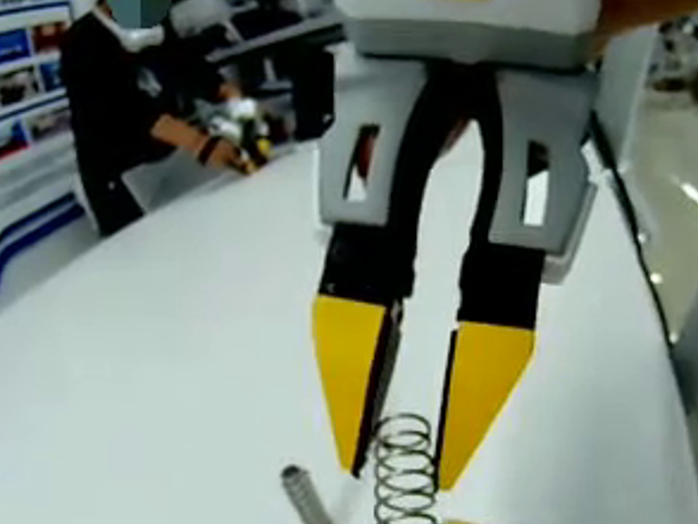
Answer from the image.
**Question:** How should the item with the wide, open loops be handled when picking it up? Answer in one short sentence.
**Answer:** Grip it gently from the sides so its coils don't get bent or squashed.

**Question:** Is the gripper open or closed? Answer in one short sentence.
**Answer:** The gripper is partly open, with a gap between its two fingertips.

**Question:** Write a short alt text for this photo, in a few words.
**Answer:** Yellow-tipped gripper over a coil spring on a white table

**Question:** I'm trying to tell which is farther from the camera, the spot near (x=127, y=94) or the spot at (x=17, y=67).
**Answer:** spot at (x=17, y=67)

